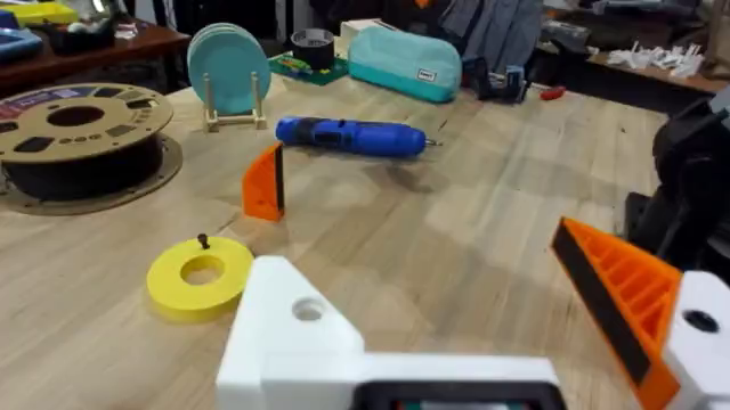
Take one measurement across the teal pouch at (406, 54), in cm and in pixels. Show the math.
Physical size ≈ 10.2 cm
Edges: (398, 91), (412, 34)
Size in pixels = √((412 - 398)² + (91 - 34)²) = 59 px
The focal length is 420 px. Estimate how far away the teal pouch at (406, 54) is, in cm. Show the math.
Depth = focal length × physical size / size in pixels = 420 × 10.2 / 59 = 72.6 cm
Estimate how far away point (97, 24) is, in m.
1.14
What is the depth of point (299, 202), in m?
0.48
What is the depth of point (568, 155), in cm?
63.0
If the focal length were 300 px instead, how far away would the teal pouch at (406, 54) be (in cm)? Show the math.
Depth = focal length × physical size / size in pixels = 300 × 10.2 / 59 = 51.9 cm
